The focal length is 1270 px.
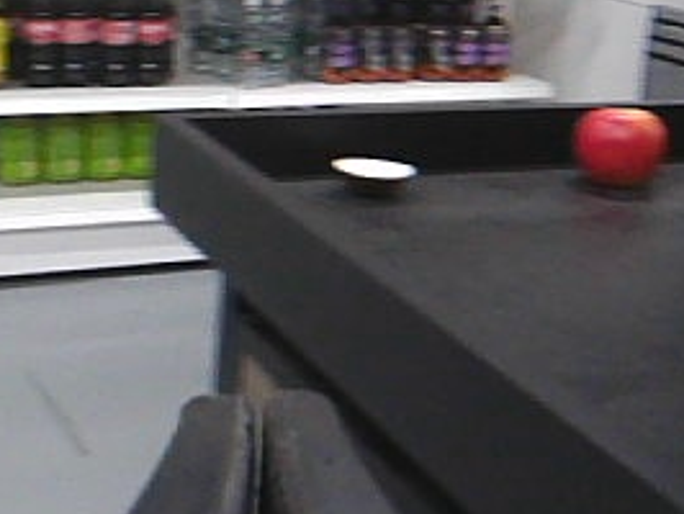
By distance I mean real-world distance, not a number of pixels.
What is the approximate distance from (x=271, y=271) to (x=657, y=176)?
0.621 metres

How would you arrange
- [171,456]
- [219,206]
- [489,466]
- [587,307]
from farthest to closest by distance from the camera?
[219,206]
[587,307]
[489,466]
[171,456]

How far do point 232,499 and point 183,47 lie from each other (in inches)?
127.75

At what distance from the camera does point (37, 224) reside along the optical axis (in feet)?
9.465

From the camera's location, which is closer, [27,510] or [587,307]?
[587,307]

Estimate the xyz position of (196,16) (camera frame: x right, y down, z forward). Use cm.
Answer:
(-37.7, -62.2, 324.8)

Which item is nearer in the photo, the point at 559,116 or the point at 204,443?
the point at 204,443

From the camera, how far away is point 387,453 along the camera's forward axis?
1014 mm

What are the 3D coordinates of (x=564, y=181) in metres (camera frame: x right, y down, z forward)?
(0.246, -0.085, 1.434)

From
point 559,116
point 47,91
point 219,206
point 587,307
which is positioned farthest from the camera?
point 47,91

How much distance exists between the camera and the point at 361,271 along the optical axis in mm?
893

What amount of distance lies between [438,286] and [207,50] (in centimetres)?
230.4

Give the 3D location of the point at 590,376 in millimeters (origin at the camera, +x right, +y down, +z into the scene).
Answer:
(174, 84, 922)

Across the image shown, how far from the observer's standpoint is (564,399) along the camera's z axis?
0.713 meters

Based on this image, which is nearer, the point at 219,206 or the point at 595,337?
the point at 595,337

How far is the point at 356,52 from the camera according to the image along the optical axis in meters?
3.244

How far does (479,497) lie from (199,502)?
2.302ft

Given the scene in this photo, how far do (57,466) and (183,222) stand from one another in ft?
3.414

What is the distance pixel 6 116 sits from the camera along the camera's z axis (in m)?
3.047

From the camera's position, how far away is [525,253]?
117.6cm

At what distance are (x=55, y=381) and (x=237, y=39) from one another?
3.753 ft

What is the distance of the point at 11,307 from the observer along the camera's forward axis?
2790mm

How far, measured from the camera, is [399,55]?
129.62 inches
